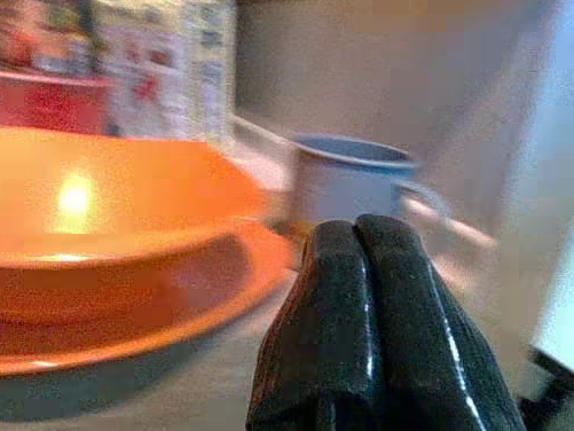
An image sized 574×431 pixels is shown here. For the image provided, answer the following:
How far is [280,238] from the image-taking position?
300 mm

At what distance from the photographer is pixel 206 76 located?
0.519 meters

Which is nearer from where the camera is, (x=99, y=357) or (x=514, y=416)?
(x=514, y=416)

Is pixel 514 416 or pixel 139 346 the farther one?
pixel 139 346

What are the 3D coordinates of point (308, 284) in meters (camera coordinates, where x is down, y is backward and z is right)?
(0.011, -0.073, 0.003)

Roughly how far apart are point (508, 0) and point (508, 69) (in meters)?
0.044

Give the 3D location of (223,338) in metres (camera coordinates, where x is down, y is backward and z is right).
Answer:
(0.058, -0.227, -0.030)

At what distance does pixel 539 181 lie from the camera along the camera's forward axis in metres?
0.303

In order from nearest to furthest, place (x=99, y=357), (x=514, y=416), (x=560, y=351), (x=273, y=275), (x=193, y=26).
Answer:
(x=514, y=416), (x=99, y=357), (x=273, y=275), (x=560, y=351), (x=193, y=26)

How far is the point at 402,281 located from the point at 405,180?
0.759 feet

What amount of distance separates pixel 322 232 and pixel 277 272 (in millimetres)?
177

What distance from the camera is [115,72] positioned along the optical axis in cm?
51.8

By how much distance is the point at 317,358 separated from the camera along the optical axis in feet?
0.195

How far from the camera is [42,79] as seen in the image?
42.5 cm

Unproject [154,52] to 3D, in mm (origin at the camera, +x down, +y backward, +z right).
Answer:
(-170, -489, -138)

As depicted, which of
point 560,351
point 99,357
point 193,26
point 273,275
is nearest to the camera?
point 99,357

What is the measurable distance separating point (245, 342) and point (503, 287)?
20.3 centimetres

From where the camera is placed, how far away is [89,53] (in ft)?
1.709

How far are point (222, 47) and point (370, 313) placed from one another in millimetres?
503

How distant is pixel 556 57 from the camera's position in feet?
0.893

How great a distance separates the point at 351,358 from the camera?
5.9 cm

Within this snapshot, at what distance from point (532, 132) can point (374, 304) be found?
26.6cm
